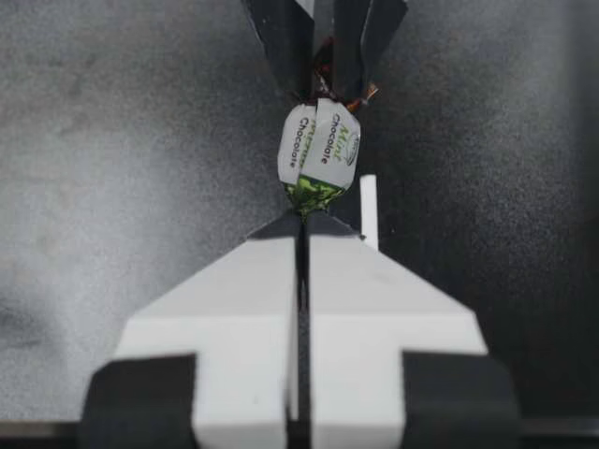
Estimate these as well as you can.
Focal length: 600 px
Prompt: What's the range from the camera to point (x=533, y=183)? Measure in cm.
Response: The camera sees point (x=533, y=183) at a depth of 35.2cm.

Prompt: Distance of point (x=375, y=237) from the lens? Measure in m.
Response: In this image, the depth of point (x=375, y=237) is roughly 0.351m.

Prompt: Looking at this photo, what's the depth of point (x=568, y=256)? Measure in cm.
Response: Relative to the camera, point (x=568, y=256) sits at a depth of 34.1cm.

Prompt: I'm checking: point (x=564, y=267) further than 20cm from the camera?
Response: yes

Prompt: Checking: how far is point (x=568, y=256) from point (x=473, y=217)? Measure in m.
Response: Measured in 3D, the distance from point (x=568, y=256) to point (x=473, y=217) is 0.058m.

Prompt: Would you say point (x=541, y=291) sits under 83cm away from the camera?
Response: yes

